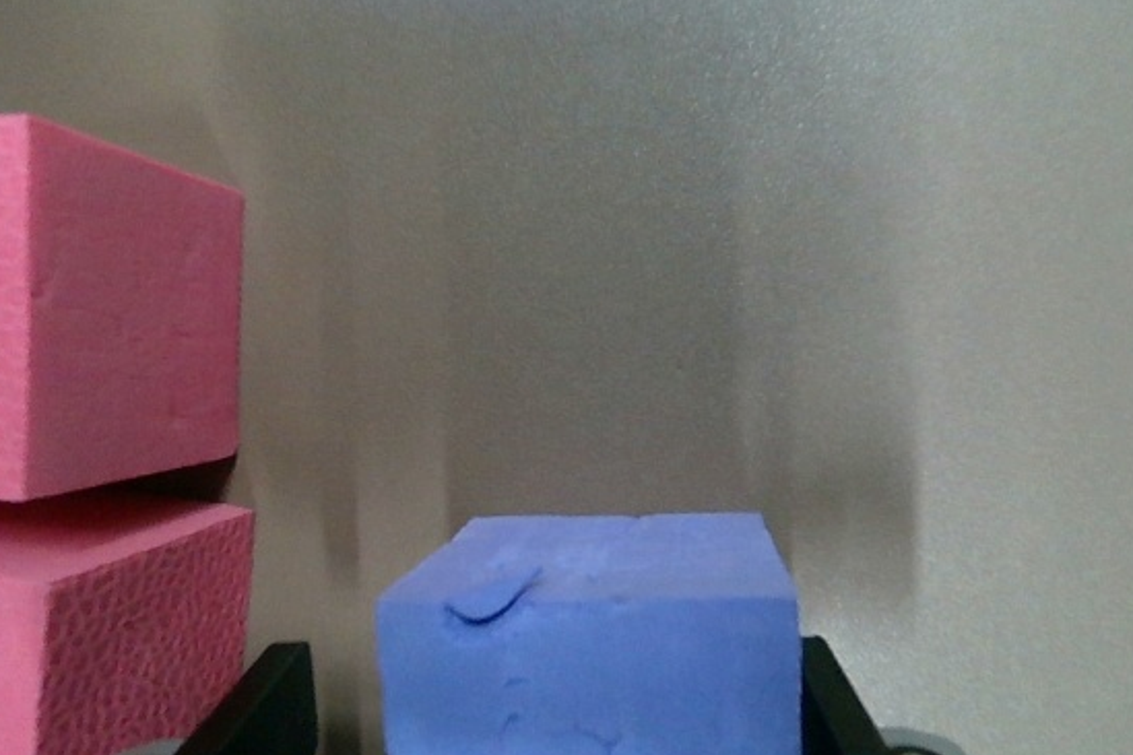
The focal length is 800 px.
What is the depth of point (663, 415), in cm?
17.1
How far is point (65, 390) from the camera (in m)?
0.129
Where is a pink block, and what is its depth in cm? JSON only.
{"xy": [87, 256], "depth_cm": 13.3}
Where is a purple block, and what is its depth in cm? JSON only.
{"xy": [591, 673], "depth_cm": 10.5}
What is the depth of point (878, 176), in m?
0.165
